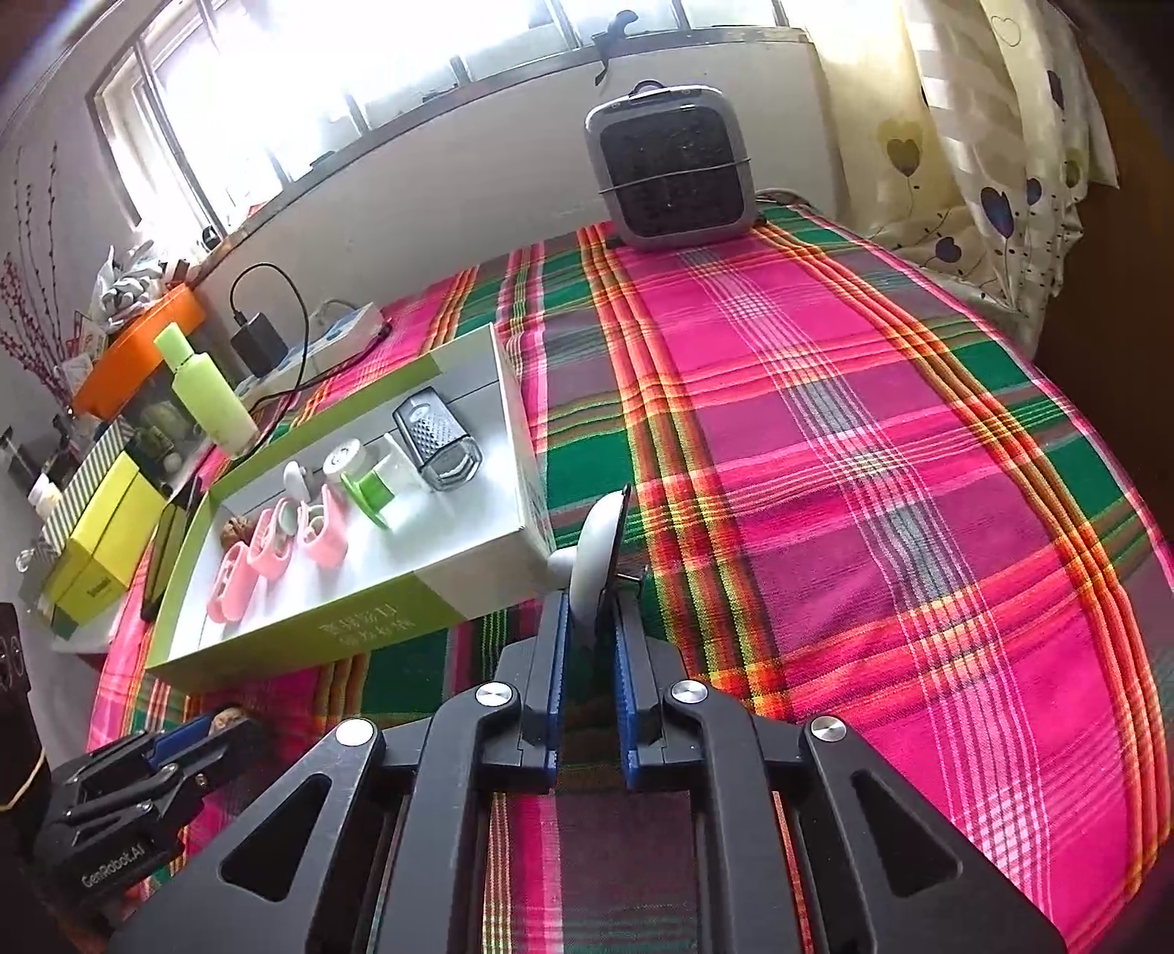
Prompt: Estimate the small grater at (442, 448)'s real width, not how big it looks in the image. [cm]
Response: 2.6

